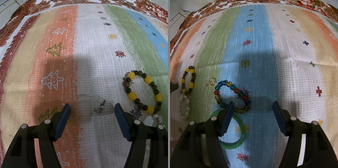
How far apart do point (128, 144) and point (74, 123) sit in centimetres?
8.9

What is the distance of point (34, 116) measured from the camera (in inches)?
4.57

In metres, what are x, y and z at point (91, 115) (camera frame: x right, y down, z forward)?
(0.010, 0.045, 0.116)

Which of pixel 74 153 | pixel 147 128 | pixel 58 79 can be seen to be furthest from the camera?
pixel 58 79

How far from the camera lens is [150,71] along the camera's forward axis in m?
0.140

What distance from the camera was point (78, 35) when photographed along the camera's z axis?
0.182 meters

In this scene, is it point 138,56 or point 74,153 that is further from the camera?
point 138,56

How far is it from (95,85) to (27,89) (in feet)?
0.404

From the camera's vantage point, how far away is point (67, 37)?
18.1cm

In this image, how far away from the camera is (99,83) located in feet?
0.442

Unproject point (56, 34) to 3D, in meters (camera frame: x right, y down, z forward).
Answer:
(-0.073, -0.125, 0.189)

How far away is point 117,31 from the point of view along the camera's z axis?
0.189m

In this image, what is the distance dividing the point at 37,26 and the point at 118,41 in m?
0.269

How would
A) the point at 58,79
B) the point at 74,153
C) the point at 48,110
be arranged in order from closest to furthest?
1. the point at 74,153
2. the point at 48,110
3. the point at 58,79

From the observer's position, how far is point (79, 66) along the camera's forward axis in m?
0.149

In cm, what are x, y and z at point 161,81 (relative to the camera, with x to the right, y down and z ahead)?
(16.8, -0.6, 13.0)

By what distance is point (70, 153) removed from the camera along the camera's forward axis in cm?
9.2

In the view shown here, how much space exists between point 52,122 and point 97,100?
0.235ft

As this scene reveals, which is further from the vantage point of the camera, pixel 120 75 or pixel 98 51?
pixel 98 51

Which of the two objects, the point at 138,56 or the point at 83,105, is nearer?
the point at 83,105

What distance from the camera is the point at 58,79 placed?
14.1 centimetres

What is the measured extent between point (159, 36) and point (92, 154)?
40.4cm

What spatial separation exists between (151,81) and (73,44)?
177mm
